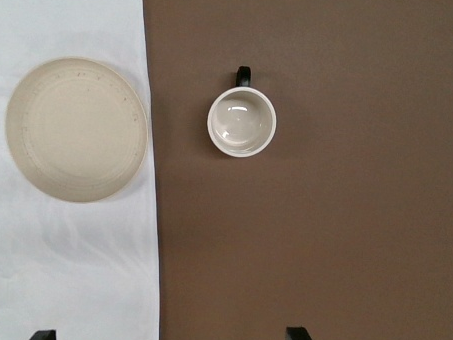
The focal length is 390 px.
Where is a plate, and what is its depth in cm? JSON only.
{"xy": [76, 117], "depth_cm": 61.0}
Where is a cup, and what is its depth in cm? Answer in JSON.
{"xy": [242, 120], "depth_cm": 60.5}
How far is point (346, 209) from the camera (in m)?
0.638
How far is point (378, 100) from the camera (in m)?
0.599
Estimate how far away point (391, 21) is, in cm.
57.4
